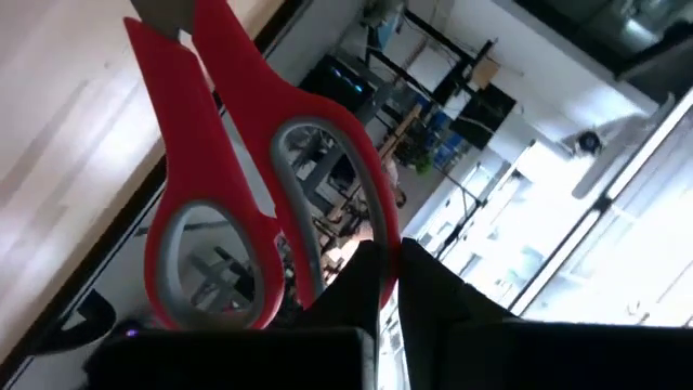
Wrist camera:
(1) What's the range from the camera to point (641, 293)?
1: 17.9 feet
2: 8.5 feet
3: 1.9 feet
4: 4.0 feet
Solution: 2
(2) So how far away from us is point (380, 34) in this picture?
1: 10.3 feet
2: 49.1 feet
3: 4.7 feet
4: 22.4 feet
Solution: 1
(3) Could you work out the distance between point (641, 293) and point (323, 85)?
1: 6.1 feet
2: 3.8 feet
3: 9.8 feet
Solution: 3
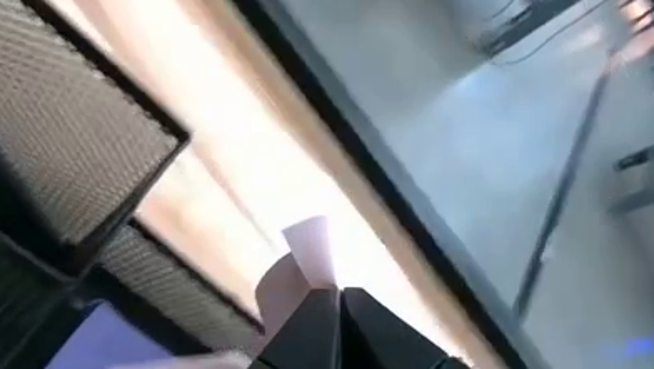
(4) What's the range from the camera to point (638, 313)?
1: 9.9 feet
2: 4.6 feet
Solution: 1
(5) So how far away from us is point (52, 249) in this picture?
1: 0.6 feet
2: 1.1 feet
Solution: 1
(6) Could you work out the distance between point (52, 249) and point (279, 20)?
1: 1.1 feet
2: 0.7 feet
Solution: 2
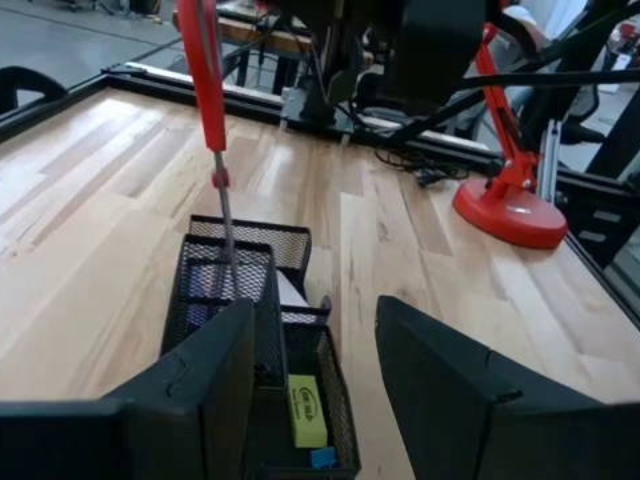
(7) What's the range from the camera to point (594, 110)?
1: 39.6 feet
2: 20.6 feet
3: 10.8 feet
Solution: 3
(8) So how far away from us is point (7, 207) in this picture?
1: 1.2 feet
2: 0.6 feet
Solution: 1
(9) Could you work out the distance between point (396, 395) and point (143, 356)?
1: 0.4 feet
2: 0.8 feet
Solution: 2
